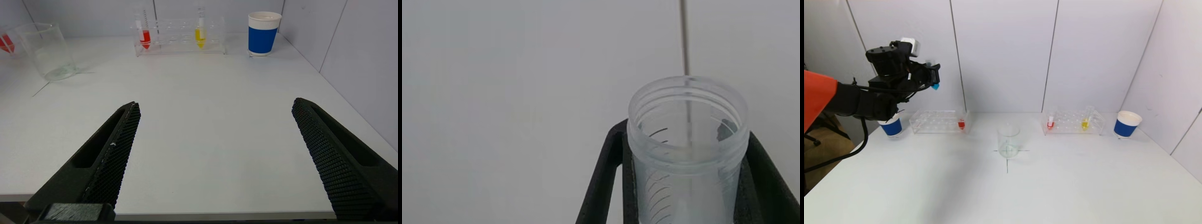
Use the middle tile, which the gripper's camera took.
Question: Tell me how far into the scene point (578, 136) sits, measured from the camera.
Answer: 0.312 metres

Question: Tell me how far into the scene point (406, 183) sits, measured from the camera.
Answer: 0.338 metres

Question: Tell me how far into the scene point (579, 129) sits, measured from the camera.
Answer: 0.309 metres

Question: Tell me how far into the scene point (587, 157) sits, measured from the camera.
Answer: 0.324 metres

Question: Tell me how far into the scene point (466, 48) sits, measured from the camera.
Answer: 0.274 metres

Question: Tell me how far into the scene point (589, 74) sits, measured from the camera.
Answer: 0.284 metres

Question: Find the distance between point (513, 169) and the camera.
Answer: 0.330 metres

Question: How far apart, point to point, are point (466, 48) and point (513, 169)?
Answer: 0.109 metres

